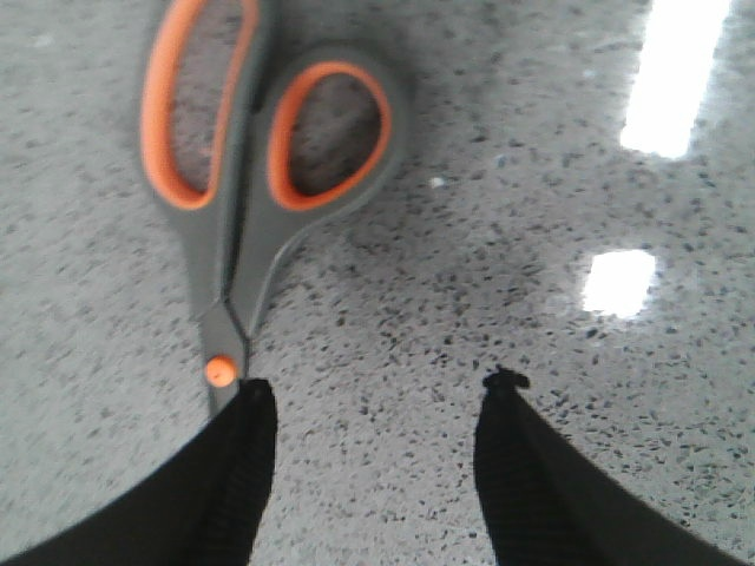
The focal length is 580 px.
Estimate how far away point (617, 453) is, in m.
0.177
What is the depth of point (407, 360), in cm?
18.4
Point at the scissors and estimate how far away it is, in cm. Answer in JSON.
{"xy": [240, 224], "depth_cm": 17.5}
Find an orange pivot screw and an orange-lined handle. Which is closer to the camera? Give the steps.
Orange pivot screw: pixel (221, 372), depth ≈ 19.3 cm
Orange-lined handle: pixel (287, 195), depth ≈ 16.8 cm
Comparison: 16.8 < 19.3
Closer: orange-lined handle
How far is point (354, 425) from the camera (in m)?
0.196
